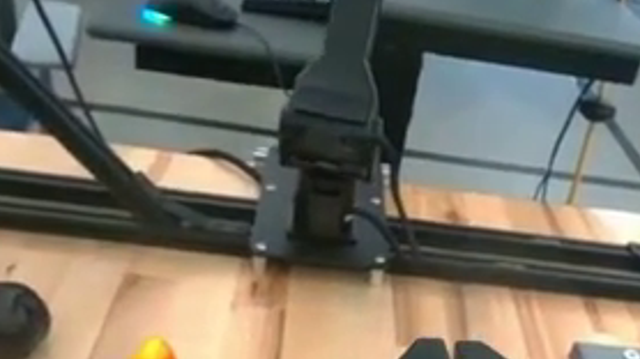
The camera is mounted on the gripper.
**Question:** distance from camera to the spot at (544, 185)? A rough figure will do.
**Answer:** 2763 mm

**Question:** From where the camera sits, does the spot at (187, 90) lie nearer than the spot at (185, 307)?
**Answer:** No

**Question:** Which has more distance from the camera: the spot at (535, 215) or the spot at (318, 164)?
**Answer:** The spot at (535, 215)

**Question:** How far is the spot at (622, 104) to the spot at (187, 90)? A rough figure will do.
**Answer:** 2189 mm

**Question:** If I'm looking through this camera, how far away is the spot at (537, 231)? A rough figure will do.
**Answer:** 799 mm

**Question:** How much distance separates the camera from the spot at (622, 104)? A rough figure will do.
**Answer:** 3792 mm

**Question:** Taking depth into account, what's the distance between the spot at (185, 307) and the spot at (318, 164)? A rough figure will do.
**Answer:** 165 mm

